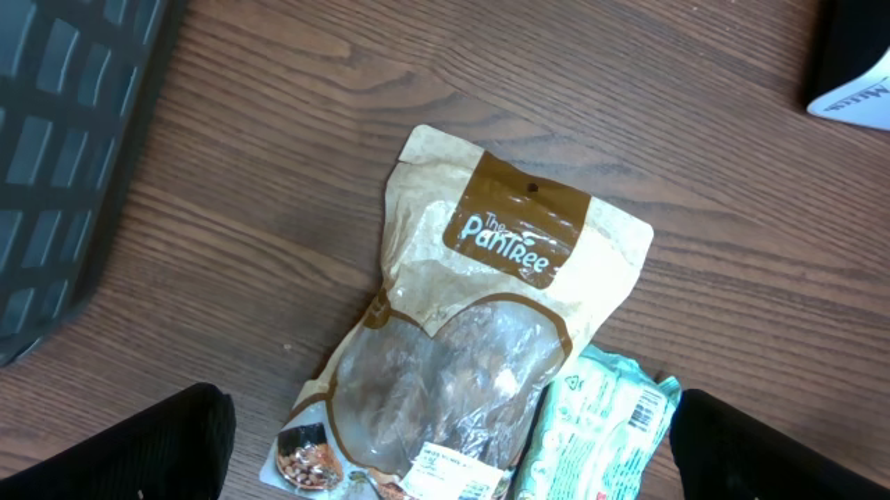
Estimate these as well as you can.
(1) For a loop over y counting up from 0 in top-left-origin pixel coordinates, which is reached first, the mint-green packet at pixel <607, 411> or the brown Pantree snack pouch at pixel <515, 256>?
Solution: the brown Pantree snack pouch
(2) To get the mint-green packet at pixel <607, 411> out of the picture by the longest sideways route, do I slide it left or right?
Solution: left
